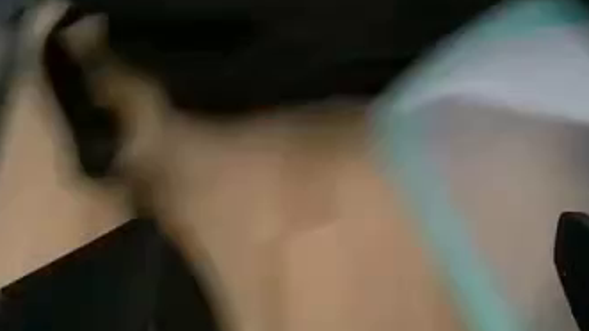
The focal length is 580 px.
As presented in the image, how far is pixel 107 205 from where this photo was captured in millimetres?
372

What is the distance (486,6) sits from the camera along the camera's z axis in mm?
273

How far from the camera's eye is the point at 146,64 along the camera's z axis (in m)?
0.358

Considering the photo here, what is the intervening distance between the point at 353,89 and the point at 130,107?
0.170 meters

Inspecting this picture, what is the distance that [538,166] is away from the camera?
26.7cm

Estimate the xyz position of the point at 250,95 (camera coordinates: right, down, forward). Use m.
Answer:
(-0.026, -0.041, 0.338)

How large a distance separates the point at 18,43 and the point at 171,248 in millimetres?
290

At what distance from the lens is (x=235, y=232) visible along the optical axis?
322mm

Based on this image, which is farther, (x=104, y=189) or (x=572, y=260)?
(x=104, y=189)

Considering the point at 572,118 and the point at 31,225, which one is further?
the point at 31,225

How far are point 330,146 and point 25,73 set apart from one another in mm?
298

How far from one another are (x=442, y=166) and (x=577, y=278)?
190mm

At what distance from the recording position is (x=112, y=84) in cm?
41.8

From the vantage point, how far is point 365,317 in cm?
26.9

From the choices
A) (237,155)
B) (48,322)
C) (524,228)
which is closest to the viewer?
(48,322)

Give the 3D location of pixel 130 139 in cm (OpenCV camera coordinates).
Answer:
(-11.0, -1.8, 39.3)

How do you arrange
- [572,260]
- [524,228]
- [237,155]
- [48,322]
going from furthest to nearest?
[237,155], [524,228], [572,260], [48,322]

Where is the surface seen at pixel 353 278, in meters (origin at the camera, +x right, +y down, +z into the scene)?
(0.029, 0.054, 0.281)

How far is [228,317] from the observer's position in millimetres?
299

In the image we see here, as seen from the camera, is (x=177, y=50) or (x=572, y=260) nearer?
(x=572, y=260)

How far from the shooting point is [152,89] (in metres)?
0.401

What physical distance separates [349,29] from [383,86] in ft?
0.129

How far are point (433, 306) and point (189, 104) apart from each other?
194mm
